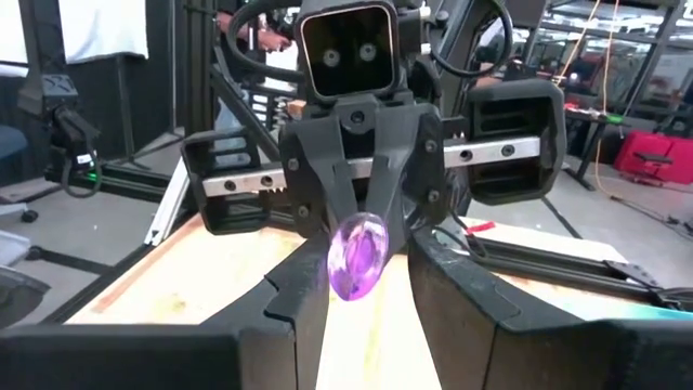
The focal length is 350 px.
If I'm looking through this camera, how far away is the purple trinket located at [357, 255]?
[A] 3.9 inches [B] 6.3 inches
A

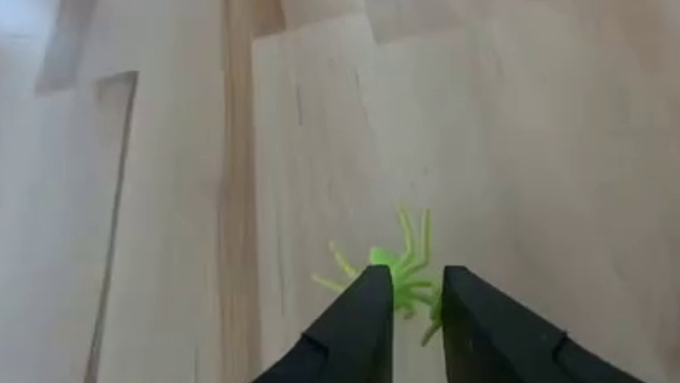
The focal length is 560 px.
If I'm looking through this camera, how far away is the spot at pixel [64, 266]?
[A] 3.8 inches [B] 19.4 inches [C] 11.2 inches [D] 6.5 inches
D

